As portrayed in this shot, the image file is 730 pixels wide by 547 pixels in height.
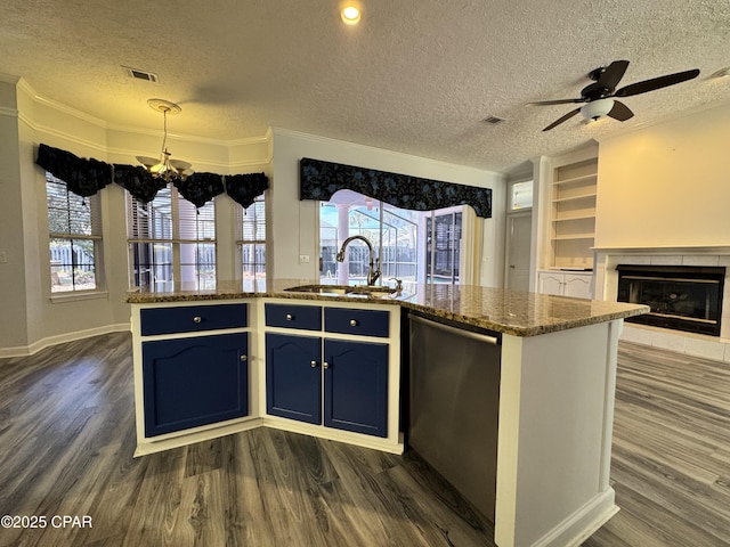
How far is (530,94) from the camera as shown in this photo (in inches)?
130

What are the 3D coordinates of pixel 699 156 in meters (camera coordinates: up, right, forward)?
(1.36, 3.89, 3.63)

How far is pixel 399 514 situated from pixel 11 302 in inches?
177

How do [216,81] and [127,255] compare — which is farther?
[127,255]

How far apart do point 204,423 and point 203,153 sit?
4191 millimetres

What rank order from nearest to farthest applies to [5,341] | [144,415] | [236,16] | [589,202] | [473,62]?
[144,415] < [236,16] < [473,62] < [5,341] < [589,202]

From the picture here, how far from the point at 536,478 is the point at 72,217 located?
17.8 feet

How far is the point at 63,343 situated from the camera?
3.84m

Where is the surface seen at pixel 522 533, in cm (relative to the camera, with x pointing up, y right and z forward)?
(-93, 57, 112)

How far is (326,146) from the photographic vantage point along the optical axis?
456 centimetres

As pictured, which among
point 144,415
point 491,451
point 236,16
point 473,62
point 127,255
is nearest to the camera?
point 491,451

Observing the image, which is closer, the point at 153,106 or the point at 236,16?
the point at 236,16

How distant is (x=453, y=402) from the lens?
54.6 inches

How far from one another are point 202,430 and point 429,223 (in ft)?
18.5

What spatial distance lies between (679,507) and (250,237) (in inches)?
198

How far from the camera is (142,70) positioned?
9.64 ft

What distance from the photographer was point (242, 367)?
6.33 ft

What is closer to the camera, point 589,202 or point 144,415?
point 144,415

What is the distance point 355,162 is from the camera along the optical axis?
4785mm

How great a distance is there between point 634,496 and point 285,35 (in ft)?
12.0

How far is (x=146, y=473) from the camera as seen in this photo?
161 centimetres

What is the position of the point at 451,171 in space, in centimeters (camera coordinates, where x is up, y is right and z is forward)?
(187, 158, 573)

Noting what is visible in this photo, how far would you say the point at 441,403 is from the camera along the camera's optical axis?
4.79ft
